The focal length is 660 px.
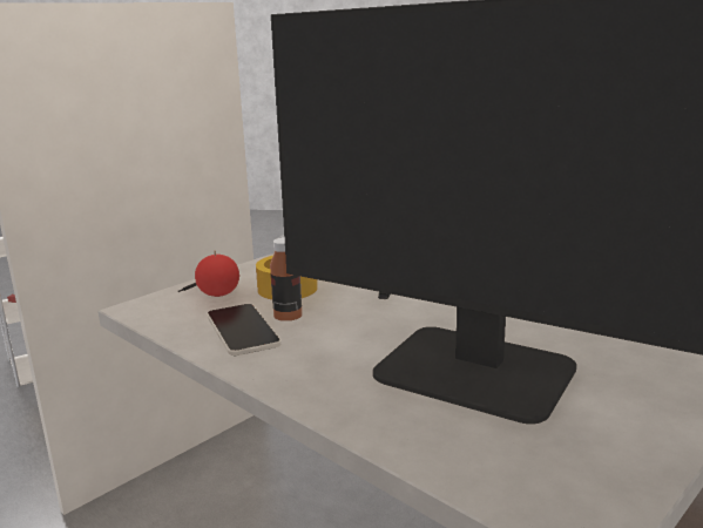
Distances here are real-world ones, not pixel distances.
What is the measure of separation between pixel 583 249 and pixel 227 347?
48.1cm

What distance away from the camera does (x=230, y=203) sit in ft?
5.420

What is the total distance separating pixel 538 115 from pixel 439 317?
1.280ft

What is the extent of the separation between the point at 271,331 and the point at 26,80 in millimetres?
734

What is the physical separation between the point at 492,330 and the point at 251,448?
3.540ft

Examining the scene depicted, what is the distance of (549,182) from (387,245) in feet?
0.724

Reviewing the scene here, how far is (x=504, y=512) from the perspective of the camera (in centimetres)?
60.1

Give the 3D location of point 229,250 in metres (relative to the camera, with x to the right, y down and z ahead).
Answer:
(-0.315, -0.035, 1.681)

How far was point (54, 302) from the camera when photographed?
1.362 metres

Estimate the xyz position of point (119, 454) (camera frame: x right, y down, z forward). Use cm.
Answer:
(-56.2, 46.2, 156.1)

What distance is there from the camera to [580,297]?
2.427 feet

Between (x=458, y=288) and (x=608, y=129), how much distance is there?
9.87 inches

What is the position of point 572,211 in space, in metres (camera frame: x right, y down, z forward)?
(0.235, -0.056, 0.716)

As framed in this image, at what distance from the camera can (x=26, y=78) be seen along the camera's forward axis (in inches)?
48.37

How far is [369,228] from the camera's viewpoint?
85.5 centimetres

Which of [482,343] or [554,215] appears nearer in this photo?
[554,215]

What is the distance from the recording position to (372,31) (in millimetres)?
771

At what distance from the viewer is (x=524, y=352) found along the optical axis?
2.859 feet

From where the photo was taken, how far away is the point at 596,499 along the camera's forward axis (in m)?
0.617
